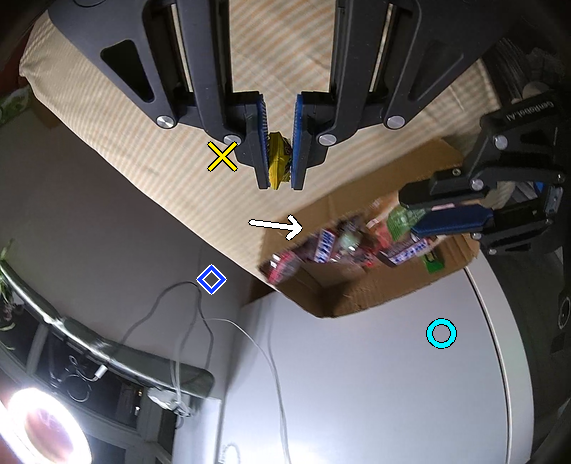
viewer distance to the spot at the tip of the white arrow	9.0 inches.
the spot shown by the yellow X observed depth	8.7 inches.
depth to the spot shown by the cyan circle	9.7 inches.
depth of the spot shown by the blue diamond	26.1 inches.
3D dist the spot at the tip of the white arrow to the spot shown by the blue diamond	20.4 inches.
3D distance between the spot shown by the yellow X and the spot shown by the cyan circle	15.1 inches.
